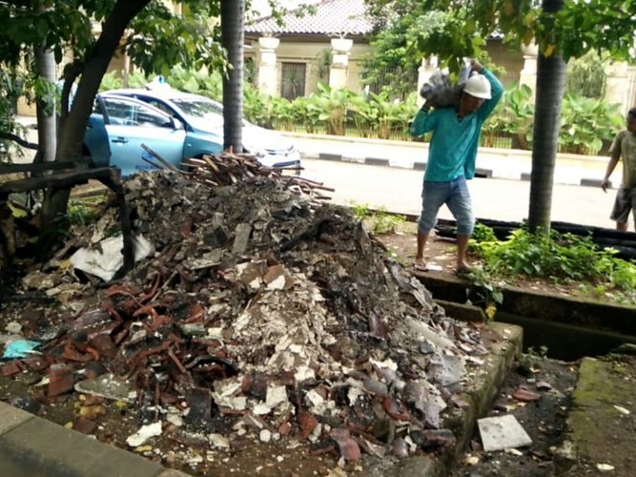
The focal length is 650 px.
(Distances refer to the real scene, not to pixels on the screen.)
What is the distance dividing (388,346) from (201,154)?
7.73m

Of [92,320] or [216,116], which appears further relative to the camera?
[216,116]

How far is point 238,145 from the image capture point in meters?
7.08

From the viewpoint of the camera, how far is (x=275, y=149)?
11460mm

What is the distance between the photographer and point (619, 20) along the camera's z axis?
398 centimetres

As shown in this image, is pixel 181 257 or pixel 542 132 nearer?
pixel 181 257

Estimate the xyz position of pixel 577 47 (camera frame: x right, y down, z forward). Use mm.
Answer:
(1614, -1190, 3993)

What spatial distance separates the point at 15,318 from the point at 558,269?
431 centimetres

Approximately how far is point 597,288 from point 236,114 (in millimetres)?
4041

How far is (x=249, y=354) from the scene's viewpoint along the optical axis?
3.44 meters

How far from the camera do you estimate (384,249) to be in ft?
15.7

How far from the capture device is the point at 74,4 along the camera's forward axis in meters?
5.49

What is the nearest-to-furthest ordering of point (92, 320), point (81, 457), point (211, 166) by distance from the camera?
point (81, 457), point (92, 320), point (211, 166)

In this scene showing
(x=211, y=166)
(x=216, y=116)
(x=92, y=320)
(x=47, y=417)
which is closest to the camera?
(x=47, y=417)

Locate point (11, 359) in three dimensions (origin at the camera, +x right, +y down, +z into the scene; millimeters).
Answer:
(-1731, 682, 3684)

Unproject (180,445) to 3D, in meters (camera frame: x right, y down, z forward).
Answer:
(-0.63, 0.95, 2.97)

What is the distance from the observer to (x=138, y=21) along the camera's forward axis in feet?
18.9

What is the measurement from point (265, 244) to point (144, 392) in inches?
51.5

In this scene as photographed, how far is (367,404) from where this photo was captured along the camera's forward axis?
128 inches

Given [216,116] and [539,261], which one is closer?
[539,261]

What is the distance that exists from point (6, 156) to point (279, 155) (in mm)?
5157

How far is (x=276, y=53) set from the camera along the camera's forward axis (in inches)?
986

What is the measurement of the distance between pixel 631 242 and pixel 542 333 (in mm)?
1810
